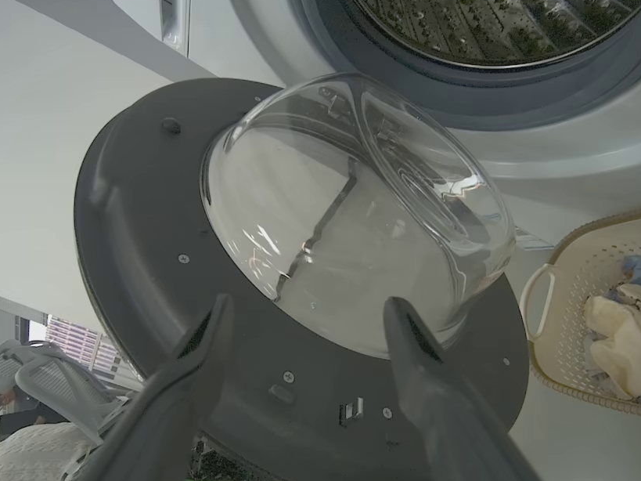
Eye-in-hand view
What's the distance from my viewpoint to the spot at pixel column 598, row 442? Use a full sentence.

The spot at pixel column 598, row 442 lies at roughly 512mm from the camera.

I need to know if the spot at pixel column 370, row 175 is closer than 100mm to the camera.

nope

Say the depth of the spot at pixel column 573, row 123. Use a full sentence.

The camera sees the spot at pixel column 573, row 123 at a depth of 403mm.

